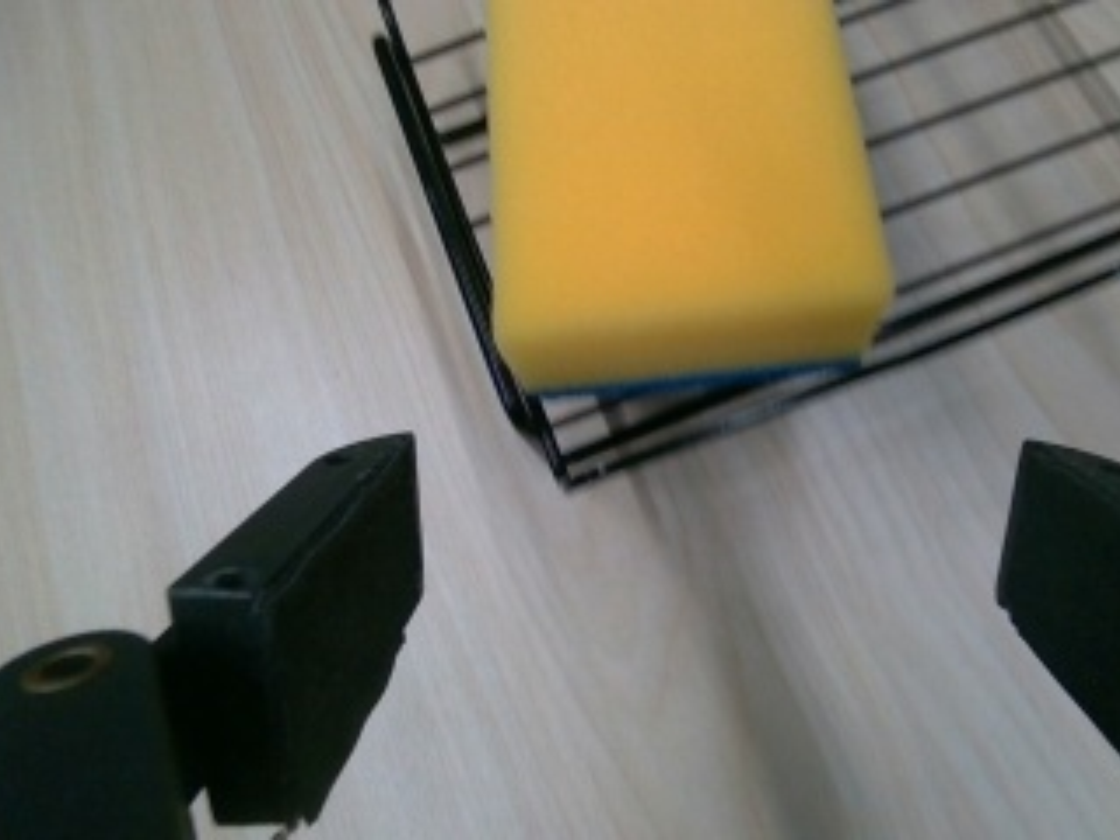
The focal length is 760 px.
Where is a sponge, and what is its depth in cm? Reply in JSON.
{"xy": [691, 260], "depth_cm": 13.4}
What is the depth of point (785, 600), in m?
0.18
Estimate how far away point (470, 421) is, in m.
0.20
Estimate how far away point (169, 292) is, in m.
0.22
